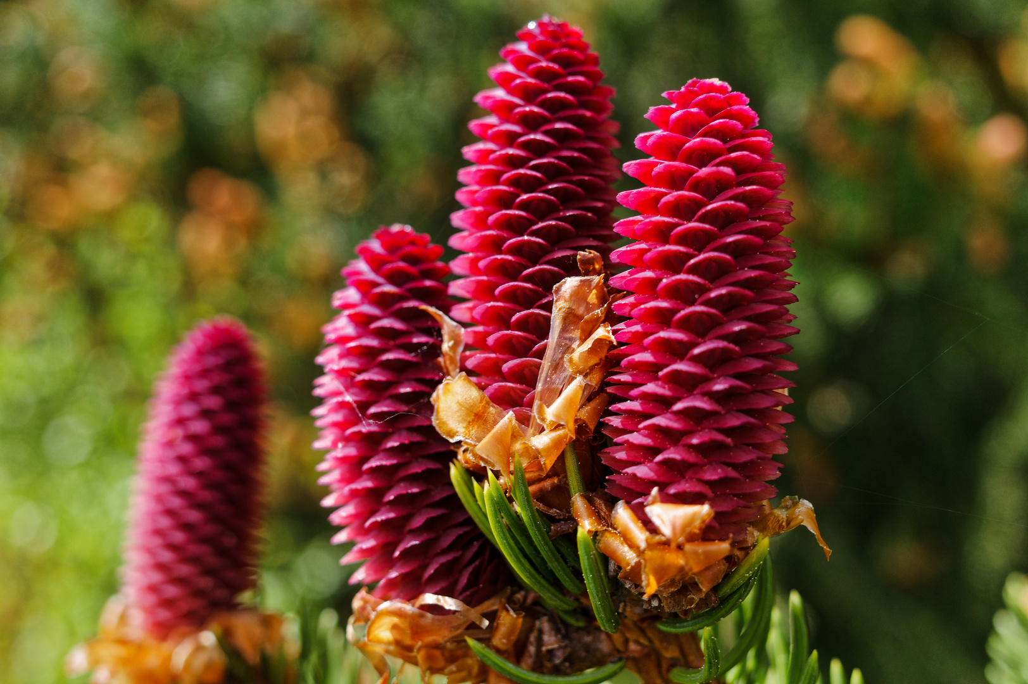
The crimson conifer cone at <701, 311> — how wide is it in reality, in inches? About 0.6 inches, judging by the image.
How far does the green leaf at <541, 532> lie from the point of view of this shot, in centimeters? Close to 9.2 centimeters.
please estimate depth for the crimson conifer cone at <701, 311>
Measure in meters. The depth is 0.088 meters.
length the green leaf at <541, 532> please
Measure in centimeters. Maybe 1.3 centimeters.
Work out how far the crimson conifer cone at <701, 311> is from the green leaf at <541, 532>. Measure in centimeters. Close to 2.4 centimeters.
